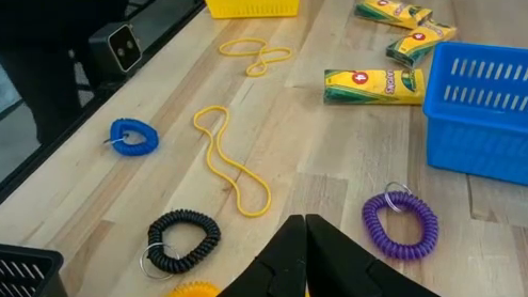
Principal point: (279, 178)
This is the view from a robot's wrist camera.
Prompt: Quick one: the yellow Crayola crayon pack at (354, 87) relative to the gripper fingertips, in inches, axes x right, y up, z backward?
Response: 2.5, 4.0, -8.8

